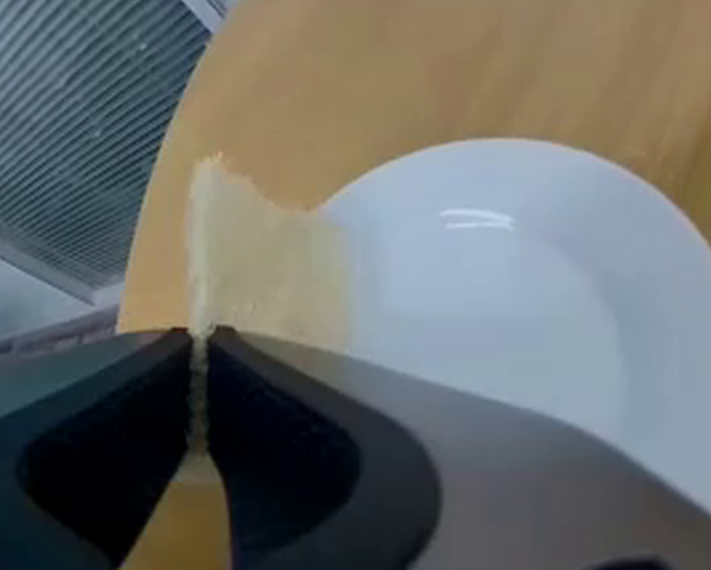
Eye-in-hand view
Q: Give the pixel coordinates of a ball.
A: Not in the image
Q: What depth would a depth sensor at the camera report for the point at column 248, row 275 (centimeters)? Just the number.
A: 12.6
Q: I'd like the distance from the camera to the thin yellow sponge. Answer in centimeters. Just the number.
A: 12.7
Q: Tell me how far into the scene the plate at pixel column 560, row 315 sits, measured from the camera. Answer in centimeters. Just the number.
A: 11.9
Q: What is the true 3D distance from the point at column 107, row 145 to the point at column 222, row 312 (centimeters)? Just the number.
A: 81.6
